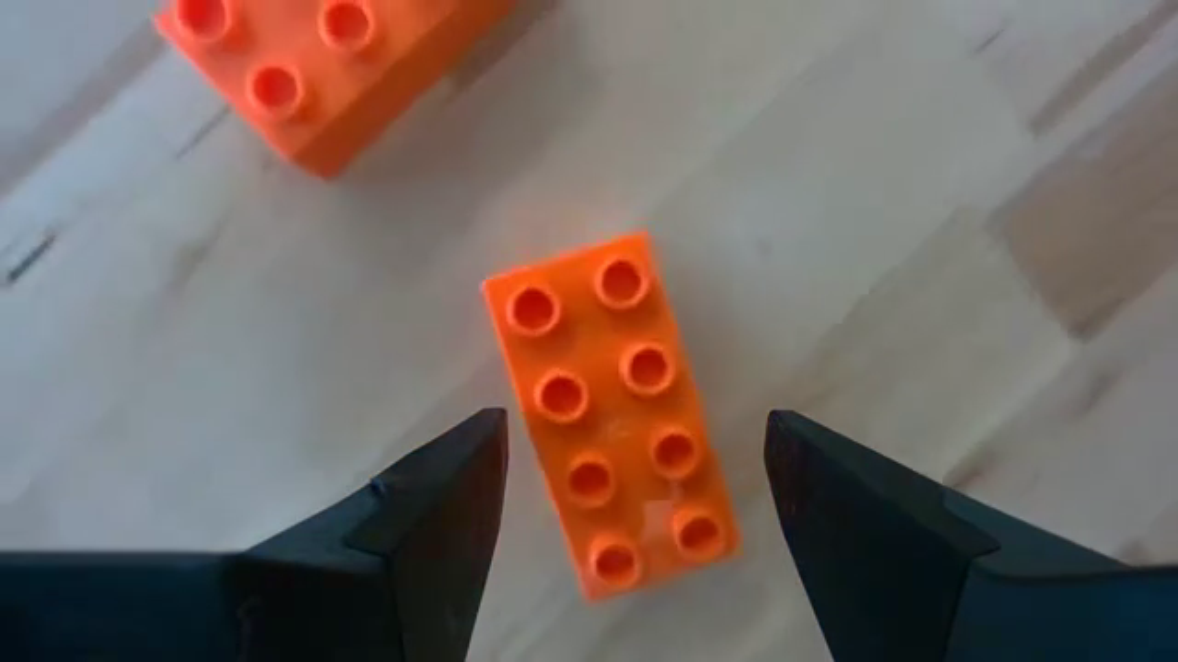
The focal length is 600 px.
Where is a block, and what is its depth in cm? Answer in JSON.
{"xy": [586, 331], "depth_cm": 10.6}
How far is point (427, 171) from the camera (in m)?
0.122
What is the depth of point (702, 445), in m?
0.108
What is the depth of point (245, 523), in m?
0.124
